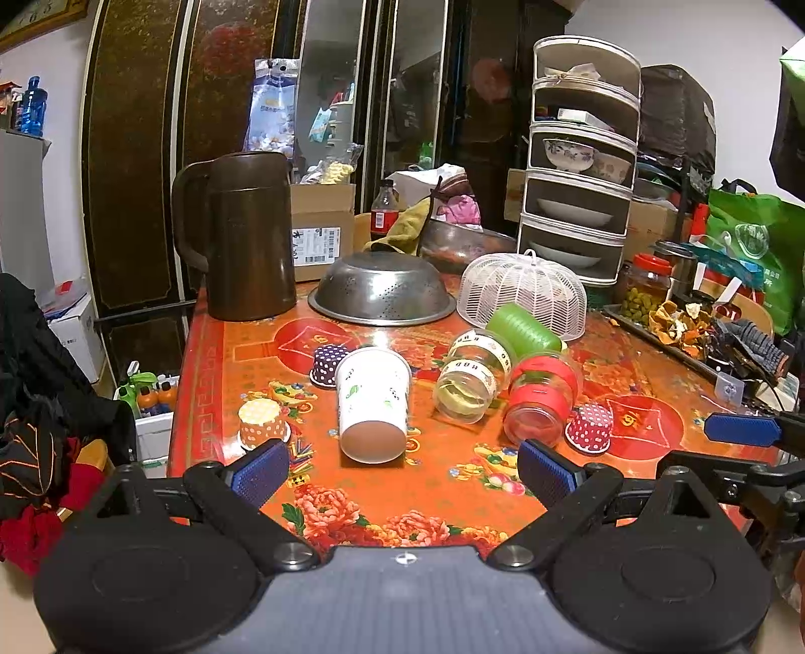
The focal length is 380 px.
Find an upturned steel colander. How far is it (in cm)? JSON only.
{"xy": [382, 289], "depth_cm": 56.1}
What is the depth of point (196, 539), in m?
0.057
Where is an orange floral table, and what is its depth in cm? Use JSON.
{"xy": [402, 498], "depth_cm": 26.8}
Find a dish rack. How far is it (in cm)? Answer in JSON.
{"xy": [578, 156], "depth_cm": 55.5}
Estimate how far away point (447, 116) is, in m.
1.142
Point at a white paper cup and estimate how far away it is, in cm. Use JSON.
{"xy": [372, 400], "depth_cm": 28.0}
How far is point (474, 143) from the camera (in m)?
1.246
